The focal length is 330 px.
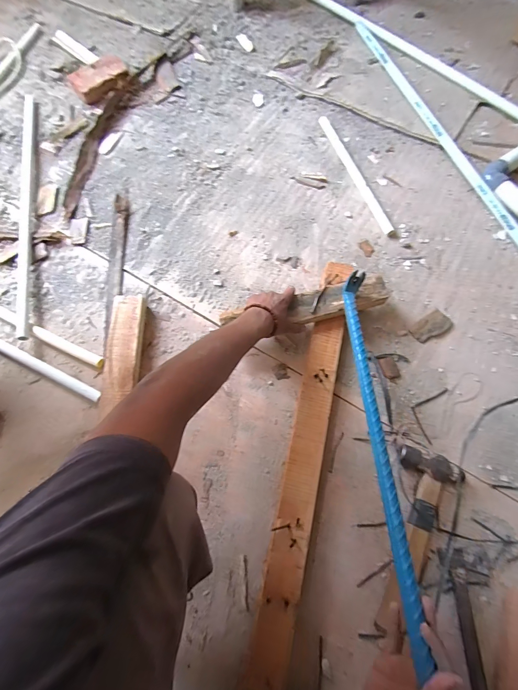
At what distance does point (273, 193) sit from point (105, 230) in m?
0.420

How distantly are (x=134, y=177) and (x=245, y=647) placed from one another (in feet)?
3.327

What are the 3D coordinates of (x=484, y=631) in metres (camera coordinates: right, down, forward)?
(0.348, 0.442, 0.510)

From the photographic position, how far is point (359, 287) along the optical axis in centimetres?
64.4

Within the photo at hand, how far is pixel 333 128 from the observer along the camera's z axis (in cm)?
89.2

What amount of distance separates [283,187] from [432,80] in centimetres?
55.0

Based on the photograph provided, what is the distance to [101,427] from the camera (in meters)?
0.286

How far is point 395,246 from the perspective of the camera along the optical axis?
2.501ft

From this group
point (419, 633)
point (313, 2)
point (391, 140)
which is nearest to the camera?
point (419, 633)

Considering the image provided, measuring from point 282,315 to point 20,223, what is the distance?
682 mm

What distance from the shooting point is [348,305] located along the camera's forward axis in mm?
626

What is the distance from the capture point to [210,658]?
1.663 feet

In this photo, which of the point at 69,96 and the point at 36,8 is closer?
the point at 69,96

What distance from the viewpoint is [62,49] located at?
1034mm

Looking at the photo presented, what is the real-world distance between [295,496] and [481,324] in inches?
20.36

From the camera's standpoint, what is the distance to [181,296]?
72.7 cm

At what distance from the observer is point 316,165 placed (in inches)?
33.72

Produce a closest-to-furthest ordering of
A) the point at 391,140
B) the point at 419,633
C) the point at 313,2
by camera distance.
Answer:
1. the point at 419,633
2. the point at 391,140
3. the point at 313,2

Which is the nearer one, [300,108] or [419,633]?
[419,633]

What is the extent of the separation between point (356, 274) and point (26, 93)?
1.117m

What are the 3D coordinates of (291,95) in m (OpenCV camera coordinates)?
(0.094, -0.714, 0.945)

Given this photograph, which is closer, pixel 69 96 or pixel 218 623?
pixel 218 623

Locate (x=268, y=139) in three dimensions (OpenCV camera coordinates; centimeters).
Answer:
(2.6, -55.1, 88.7)
